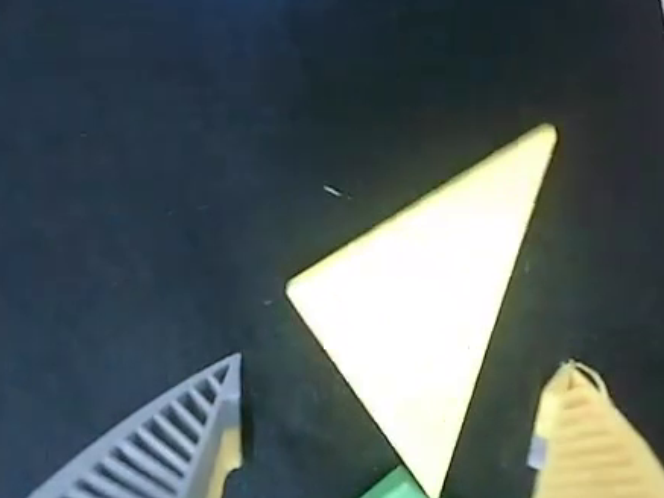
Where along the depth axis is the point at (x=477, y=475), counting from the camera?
Depth: 18.1 centimeters.
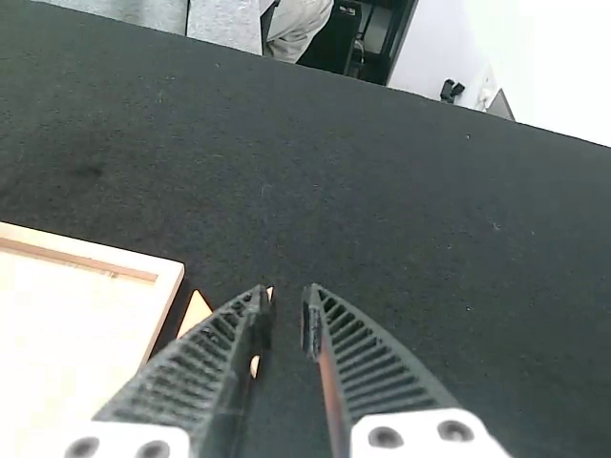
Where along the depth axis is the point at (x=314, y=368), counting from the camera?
Depth: 20.7 centimeters.
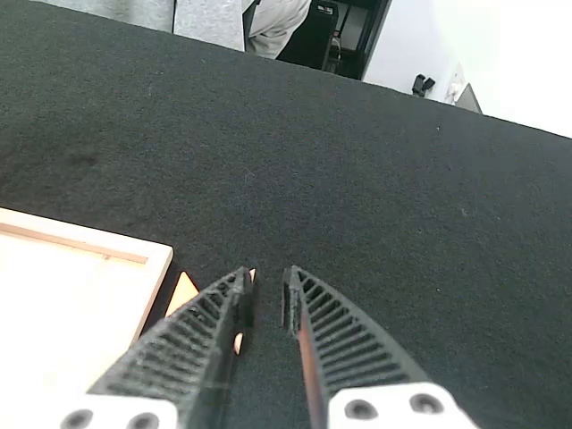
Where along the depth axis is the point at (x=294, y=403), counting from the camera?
Depth: 18.9 centimeters.
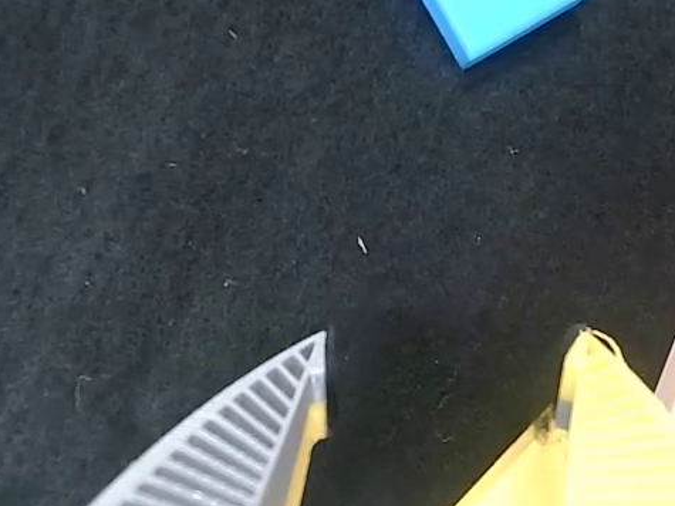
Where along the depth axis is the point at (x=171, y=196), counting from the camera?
Depth: 14.6 centimeters.
